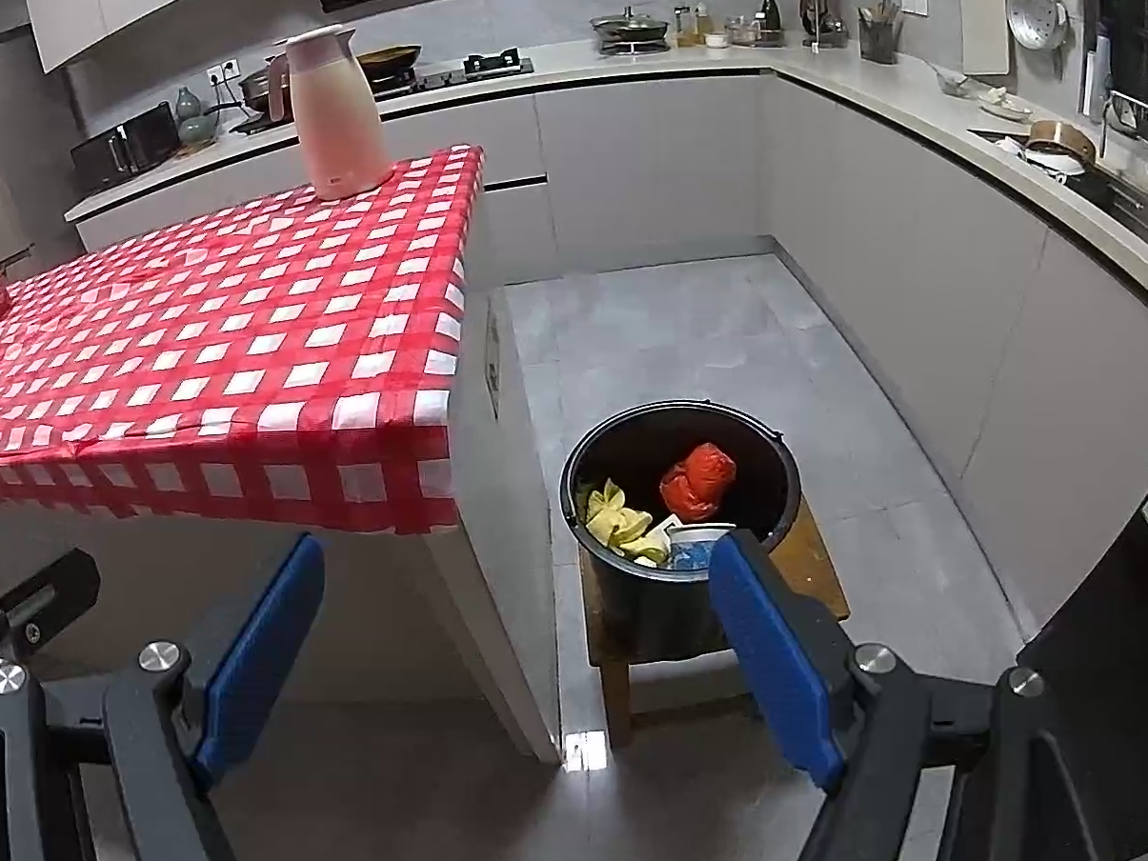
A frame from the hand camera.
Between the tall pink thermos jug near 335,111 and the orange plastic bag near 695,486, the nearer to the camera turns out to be the orange plastic bag.
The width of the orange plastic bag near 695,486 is 9.1 centimeters.
